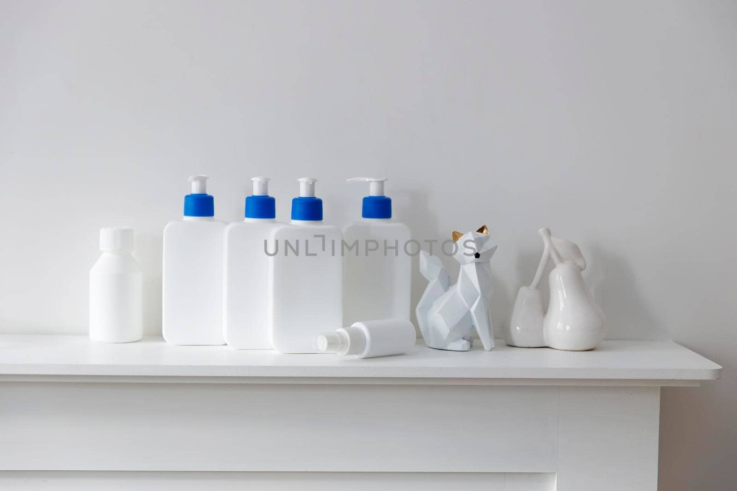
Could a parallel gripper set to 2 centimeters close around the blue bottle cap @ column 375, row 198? no
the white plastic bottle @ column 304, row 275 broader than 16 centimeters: no
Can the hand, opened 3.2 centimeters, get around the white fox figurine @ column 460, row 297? no
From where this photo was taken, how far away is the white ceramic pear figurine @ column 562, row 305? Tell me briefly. Somewhere near 106.5 centimeters.
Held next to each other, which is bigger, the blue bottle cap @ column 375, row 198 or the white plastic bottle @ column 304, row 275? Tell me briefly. In real life, the white plastic bottle.
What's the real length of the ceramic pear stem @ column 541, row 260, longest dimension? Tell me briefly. 7.1 centimeters.
